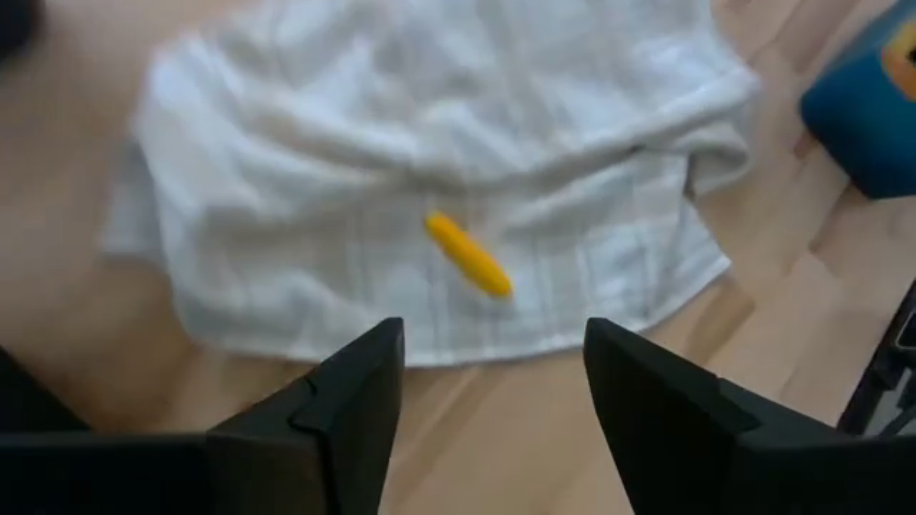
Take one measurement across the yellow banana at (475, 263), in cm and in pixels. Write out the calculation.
Actual size ≈ 6.9 cm
Edge pixels: (427, 215), (509, 297)
Apparent size = √((509 − 427)² + (297 − 215)²) = 116 px
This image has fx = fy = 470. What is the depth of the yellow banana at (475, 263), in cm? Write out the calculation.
Distance = focal length × actual size ÷ apparent size = 470 × 6.9 ÷ 116 = 28.0 cm
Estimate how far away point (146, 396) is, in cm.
23.6
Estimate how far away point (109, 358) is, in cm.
23.4
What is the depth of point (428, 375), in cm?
27.3
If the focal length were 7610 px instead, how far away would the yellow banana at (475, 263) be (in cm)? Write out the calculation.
Distance = focal length × actual size ÷ apparent size = 7610 × 6.9 ÷ 116 = 452.7 cm
